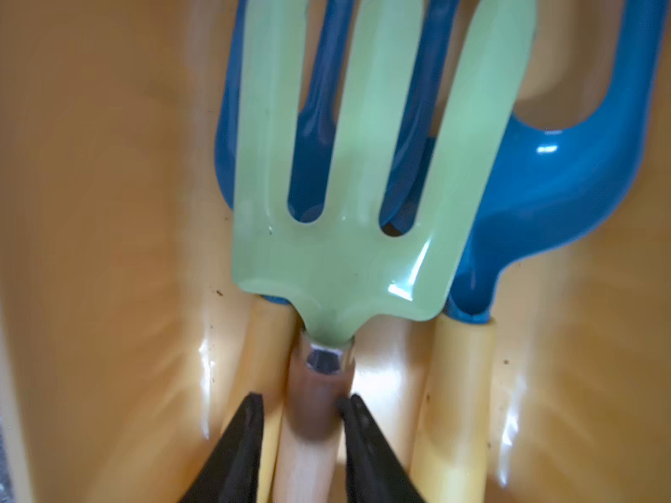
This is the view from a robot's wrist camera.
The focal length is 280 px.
Question: How far is the point at (224, 114) to the point at (6, 466) (m)? A rough figure will do. Answer in a sentence.
Answer: My estimate is 0.22 meters.

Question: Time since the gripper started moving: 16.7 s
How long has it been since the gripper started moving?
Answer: It has been 16.7 seconds since the gripper started moving.

Question: How far off is the pale green hand rake at (343, 270) from whoever took this picture (m)? A rough figure will do. Answer in a sentence.
Answer: The pale green hand rake at (343, 270) sits about 0.09 meters away.

Question: Is the point at (394, 457) in front of the point at (422, 277), as seen from the camera?
Answer: Yes

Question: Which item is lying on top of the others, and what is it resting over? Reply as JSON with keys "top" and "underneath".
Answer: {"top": "pale green fork-like tool", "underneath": "blue tools with yellow handles"}

Question: How far is the pale green hand rake at (343, 270) located from the point at (515, 418) (m)? A rough figure will do. Tell me briefly.
Answer: Looks like 0.09 meters.

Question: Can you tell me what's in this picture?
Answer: A robot's dark gripper reaches into a tan-orange container holding a pale green fork-like hand tool and blue tools with yellow handles.

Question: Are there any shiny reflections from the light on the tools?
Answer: Yes, small bright glints.

